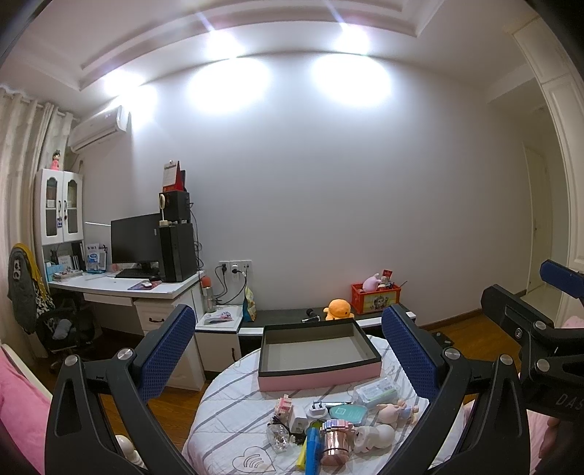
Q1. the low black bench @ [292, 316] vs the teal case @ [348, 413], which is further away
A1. Farther: the low black bench

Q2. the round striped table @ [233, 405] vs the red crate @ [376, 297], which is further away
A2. Farther: the red crate

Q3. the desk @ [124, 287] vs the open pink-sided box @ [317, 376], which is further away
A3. Farther: the desk

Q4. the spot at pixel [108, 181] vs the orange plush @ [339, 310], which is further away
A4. Farther: the spot at pixel [108, 181]

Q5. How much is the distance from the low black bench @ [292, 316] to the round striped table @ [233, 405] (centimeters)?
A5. About 114 centimeters, straight-line.

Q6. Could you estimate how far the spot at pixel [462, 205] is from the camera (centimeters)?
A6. About 155 centimeters.

